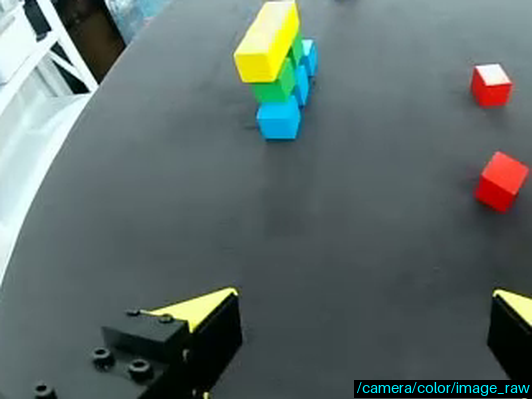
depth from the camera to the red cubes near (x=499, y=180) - 21.1 centimeters
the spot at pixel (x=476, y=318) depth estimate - 19.5 centimeters
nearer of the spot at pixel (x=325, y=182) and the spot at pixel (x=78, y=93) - the spot at pixel (x=325, y=182)
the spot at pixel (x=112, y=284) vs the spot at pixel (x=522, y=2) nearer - the spot at pixel (x=112, y=284)
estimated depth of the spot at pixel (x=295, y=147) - 31.5 centimeters
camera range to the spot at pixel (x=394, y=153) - 28.2 centimeters
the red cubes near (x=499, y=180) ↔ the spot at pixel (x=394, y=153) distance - 9.6 centimeters
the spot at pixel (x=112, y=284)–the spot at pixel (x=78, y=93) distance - 192.5 centimeters
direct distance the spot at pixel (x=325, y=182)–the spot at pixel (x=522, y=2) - 44.2 centimeters
